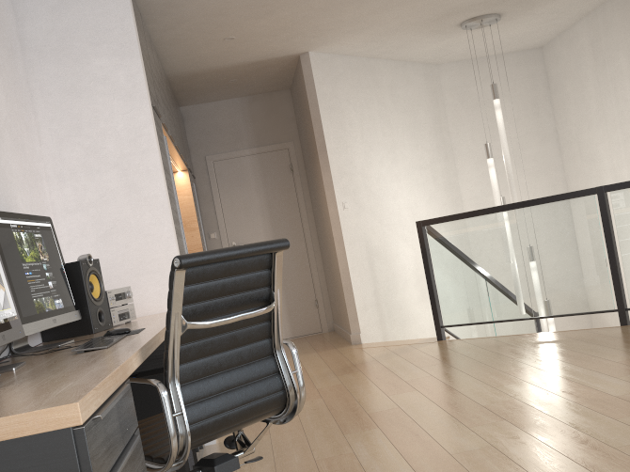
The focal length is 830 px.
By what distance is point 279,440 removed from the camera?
168 inches

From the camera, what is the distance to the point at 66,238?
4456 millimetres

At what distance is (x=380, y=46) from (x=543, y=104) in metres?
2.49

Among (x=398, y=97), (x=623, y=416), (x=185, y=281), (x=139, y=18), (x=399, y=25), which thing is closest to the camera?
(x=185, y=281)

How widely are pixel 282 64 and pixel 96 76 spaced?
363cm

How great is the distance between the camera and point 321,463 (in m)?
3.67

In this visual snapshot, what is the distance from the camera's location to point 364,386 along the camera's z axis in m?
5.36

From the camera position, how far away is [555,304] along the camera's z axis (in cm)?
618

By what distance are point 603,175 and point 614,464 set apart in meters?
6.05

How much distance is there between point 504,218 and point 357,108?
2.26m

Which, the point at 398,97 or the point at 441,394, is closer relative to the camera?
the point at 441,394

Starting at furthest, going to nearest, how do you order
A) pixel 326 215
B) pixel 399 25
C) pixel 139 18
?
1. pixel 326 215
2. pixel 399 25
3. pixel 139 18

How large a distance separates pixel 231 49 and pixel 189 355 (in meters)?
5.01

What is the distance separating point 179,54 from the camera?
688cm

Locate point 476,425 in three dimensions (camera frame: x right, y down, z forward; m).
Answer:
(0.75, 0.88, 3.81)

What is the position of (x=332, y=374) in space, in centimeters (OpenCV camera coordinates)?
(13, 102, 611)

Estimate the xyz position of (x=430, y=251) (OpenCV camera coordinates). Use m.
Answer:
(0.96, 0.13, 6.90)

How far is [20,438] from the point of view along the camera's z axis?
4.89ft

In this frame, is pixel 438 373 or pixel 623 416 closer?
pixel 623 416

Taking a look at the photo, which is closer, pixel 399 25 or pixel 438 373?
pixel 438 373

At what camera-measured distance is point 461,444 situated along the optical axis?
354 centimetres

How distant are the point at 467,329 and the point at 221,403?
4972mm

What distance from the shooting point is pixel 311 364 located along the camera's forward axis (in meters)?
6.86
